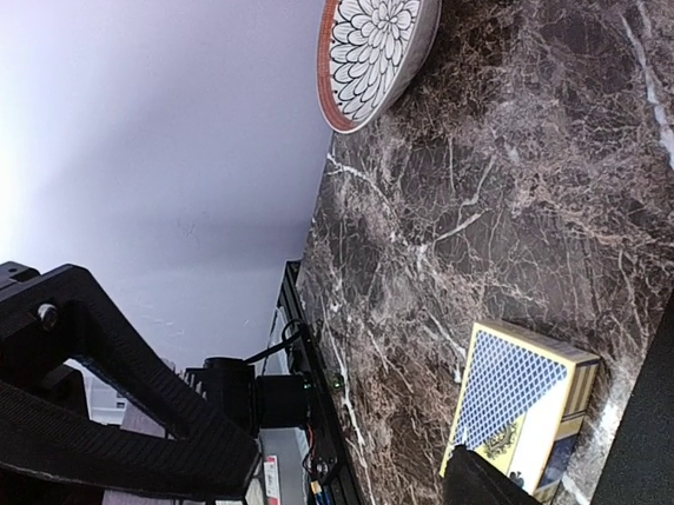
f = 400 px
1. my fingertips and the patterned plate @ x=376, y=32: how far apart? I need it in millimeters.
Approximately 348 mm.
